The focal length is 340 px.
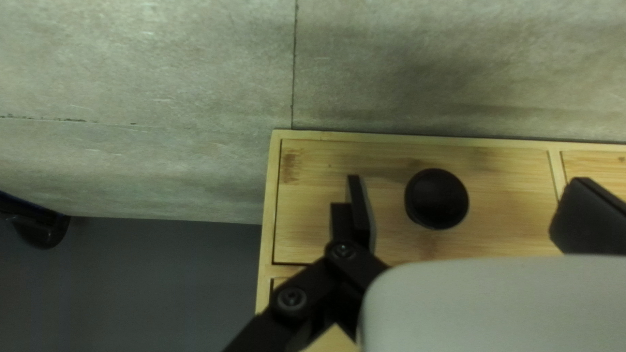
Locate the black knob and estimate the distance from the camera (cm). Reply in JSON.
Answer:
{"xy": [436, 198], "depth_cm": 16.7}

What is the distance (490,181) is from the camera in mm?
194

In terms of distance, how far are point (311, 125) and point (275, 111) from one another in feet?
0.082

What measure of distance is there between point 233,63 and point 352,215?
8.4cm

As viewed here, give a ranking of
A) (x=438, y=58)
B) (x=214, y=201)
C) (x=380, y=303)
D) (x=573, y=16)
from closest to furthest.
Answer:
1. (x=380, y=303)
2. (x=573, y=16)
3. (x=438, y=58)
4. (x=214, y=201)

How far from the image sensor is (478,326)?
0.215 feet

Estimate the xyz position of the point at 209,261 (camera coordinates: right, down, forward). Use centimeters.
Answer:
(-15.3, 12.3, 51.3)

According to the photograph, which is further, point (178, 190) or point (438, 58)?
point (178, 190)

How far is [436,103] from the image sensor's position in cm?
17.7

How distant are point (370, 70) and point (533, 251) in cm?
12.7

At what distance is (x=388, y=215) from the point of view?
0.185 meters

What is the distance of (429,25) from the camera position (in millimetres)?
126

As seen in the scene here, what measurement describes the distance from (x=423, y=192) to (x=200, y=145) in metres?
0.152

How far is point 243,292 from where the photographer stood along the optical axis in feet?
1.666

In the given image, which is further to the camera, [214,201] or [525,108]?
[214,201]

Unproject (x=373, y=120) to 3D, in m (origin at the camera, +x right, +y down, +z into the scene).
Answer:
(0.034, -0.032, 0.196)

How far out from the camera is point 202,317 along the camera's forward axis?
19.53 inches

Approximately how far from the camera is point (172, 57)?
149 millimetres
